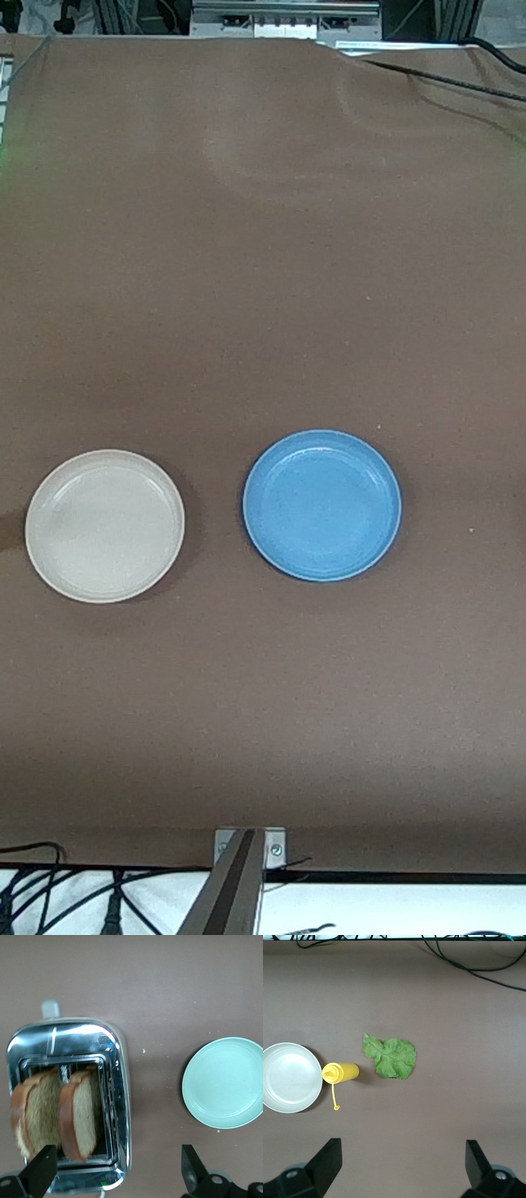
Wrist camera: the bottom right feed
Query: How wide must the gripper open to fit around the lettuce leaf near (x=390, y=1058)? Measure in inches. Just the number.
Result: 5.7
